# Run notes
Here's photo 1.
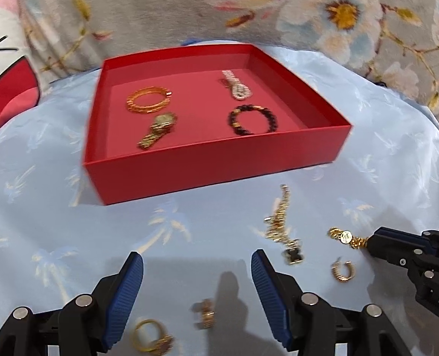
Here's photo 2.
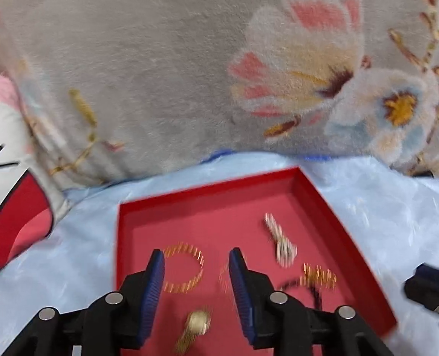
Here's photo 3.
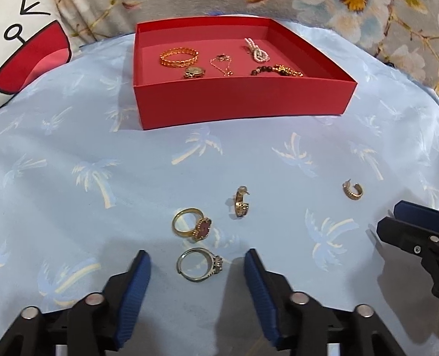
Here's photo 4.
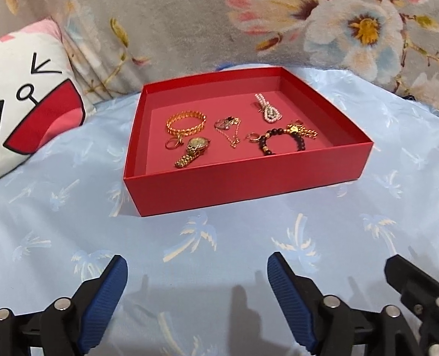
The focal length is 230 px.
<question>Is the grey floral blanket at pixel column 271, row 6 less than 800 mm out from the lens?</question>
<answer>Yes</answer>
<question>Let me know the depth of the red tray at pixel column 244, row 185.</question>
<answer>Around 201 mm</answer>
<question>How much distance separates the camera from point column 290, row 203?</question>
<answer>Around 210 mm</answer>
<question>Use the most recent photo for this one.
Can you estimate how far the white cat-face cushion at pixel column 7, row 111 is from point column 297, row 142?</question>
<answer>Around 472 mm</answer>
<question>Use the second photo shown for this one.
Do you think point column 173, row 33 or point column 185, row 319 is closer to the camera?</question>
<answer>Point column 185, row 319</answer>
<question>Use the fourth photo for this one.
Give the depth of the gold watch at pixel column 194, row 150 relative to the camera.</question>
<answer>Around 258 mm</answer>
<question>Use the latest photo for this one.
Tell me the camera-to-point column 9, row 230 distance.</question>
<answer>Around 185 mm</answer>
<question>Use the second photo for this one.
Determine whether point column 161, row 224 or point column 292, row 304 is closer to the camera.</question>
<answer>Point column 292, row 304</answer>
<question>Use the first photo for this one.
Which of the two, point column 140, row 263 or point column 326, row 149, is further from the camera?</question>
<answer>Point column 326, row 149</answer>
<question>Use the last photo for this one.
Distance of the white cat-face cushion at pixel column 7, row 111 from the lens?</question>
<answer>Around 268 mm</answer>
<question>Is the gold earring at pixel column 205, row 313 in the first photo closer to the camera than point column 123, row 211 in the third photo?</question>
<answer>Yes</answer>
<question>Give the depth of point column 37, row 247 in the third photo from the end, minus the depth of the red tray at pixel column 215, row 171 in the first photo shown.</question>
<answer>69 mm</answer>
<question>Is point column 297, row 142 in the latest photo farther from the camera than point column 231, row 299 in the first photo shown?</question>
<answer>Yes</answer>
